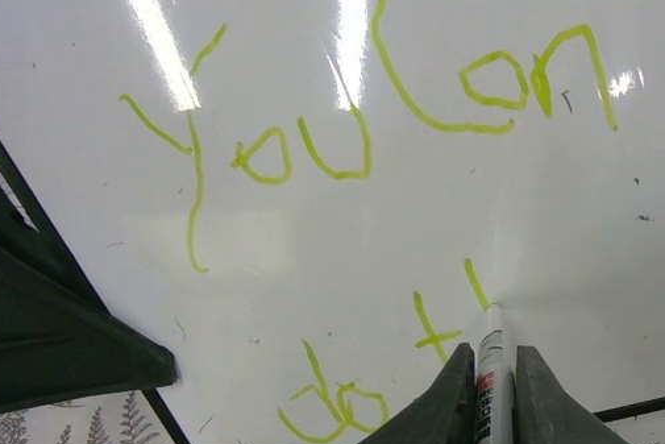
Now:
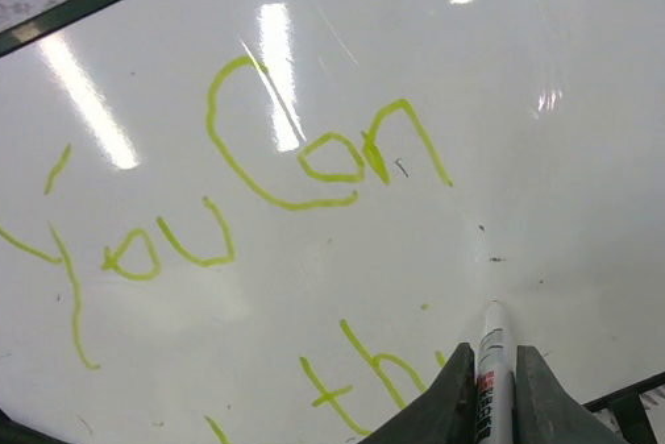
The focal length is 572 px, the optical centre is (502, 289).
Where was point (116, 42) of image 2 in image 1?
out of view
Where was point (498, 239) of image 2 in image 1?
[652, 192]
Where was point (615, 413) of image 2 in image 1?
out of view
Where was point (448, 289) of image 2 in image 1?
[587, 240]
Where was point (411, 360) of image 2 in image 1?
[531, 312]
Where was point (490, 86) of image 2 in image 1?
out of view
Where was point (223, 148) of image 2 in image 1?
[383, 51]
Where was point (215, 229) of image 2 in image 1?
[356, 140]
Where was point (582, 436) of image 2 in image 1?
on the gripper
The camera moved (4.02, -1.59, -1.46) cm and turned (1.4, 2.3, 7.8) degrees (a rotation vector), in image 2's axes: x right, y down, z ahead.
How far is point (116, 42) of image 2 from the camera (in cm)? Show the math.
Same point in image 1: out of view, so can't triangulate
Depth by eye ~ 17.4 cm
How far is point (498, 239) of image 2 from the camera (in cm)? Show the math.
Same point in image 1: (652, 192)
Lens distortion: small
Corrected for the turn = (652, 192) rotated by (-1.4, -2.3, -7.8) degrees = (614, 189)
Parallax in x = 614 - 498 = 116 px
Pixels from centre = 614 - 502 = 112 px
Depth = (focal length * move right - pixels from centre * move ahead) / parallax = (572 * 4.02 - 112 * (-1.46)) / 116 = (2299.44 - (-163.52)) / 116 = 2462.96 / 116 = 21.2 cm
